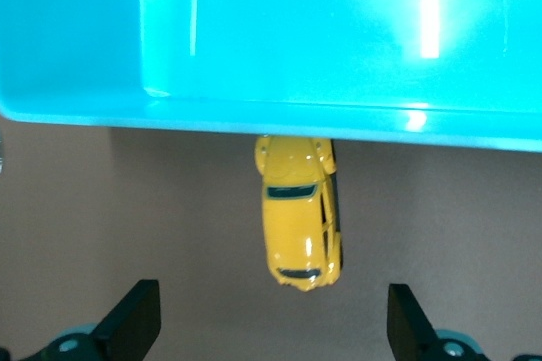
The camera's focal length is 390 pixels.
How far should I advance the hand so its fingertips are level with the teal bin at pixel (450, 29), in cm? Approximately 7.0 cm.
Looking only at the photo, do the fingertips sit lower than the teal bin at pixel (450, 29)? Yes.
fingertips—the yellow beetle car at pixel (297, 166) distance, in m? Approximately 0.089 m.
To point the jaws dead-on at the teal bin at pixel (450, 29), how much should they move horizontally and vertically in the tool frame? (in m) Right 0.097 m / up 0.131 m.
